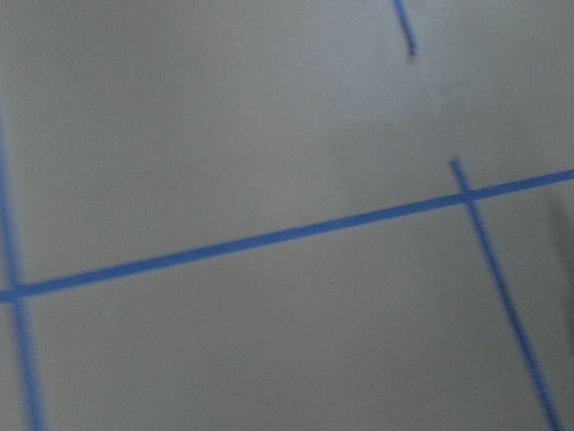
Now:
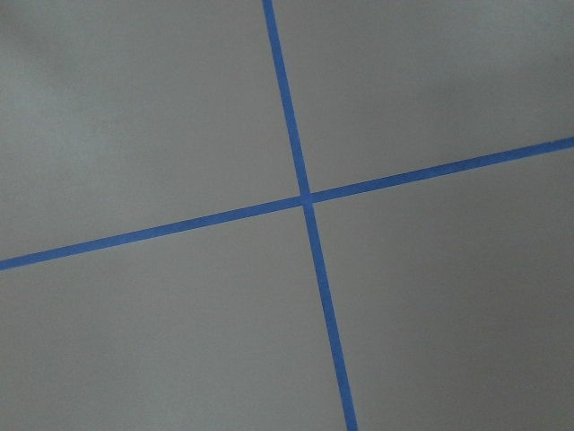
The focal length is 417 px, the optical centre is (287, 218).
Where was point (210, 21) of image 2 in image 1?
out of view
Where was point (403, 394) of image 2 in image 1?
out of view
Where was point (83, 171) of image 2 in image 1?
out of view
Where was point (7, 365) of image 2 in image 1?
out of view
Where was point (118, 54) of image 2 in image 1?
out of view
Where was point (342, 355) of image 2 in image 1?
out of view
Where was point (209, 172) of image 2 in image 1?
out of view
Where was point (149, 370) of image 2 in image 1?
out of view
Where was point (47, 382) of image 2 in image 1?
out of view
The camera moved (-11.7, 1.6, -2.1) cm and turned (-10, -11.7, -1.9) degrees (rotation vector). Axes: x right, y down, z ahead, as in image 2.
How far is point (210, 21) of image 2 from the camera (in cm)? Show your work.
Same point in image 1: out of view, so can't triangulate
Estimated depth ≈ 42.9 cm
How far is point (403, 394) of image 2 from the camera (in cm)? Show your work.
Same point in image 1: out of view, so can't triangulate
Estimated depth ≈ 38.0 cm
